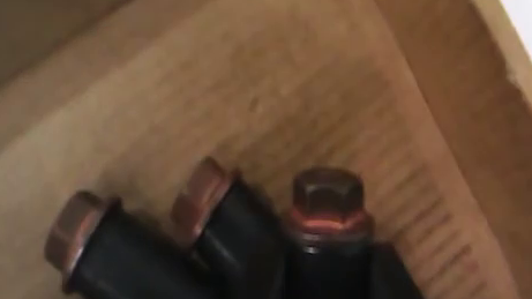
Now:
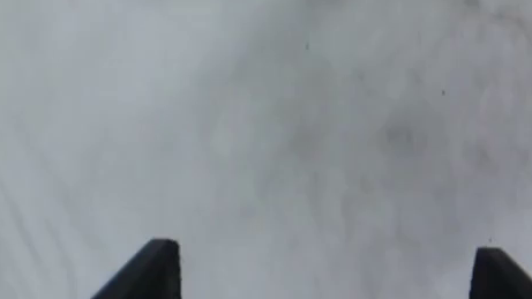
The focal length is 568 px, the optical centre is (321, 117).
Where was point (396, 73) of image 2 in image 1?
out of view
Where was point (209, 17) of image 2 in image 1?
out of view
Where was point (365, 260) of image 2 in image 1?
out of view
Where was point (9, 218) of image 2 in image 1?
out of view
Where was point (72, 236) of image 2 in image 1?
out of view
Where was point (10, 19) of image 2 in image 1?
out of view
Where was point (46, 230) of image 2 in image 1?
out of view
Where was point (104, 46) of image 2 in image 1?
out of view
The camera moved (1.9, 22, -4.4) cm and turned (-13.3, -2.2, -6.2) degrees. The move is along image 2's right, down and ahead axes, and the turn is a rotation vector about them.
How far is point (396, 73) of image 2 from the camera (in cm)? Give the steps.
Same point in image 1: out of view, so can't triangulate
Depth: about 24.5 cm
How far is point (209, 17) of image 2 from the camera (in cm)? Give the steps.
Same point in image 1: out of view, so can't triangulate
Depth: about 23.9 cm
